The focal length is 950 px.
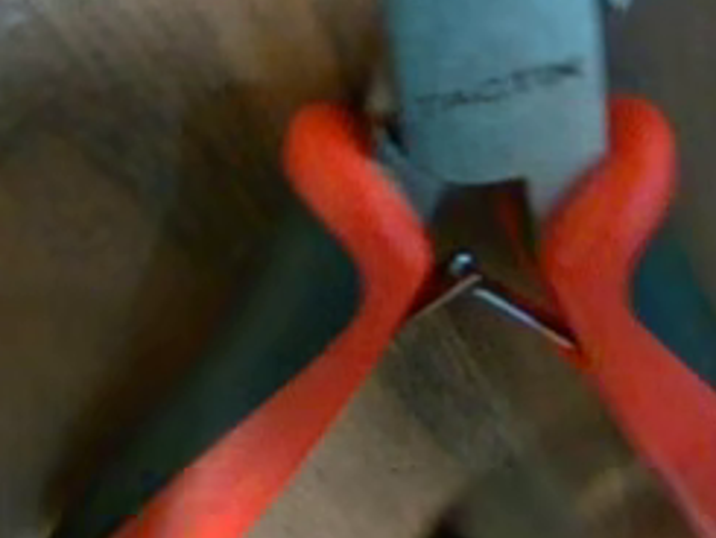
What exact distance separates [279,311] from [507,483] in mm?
37

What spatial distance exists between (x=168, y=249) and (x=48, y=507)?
3.2cm

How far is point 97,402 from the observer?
0.08 m

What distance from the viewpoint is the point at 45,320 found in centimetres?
7.7

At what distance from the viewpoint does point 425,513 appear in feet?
0.32

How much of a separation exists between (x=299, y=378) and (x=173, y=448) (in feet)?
0.04

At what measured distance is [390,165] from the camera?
64 millimetres

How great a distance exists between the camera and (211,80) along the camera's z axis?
6.8cm

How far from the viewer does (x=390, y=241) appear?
64 mm

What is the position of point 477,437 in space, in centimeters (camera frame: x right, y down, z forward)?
(1.0, 1.5, 9.1)

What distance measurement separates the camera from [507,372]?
0.287 feet

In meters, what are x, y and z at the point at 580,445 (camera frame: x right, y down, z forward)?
(0.019, 0.016, 0.094)

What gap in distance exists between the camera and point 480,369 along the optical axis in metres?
0.09

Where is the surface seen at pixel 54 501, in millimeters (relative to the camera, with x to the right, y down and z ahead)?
(-29, 22, 88)

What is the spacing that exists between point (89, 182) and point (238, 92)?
1.3 cm

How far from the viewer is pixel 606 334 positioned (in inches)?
2.82

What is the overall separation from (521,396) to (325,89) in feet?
0.12
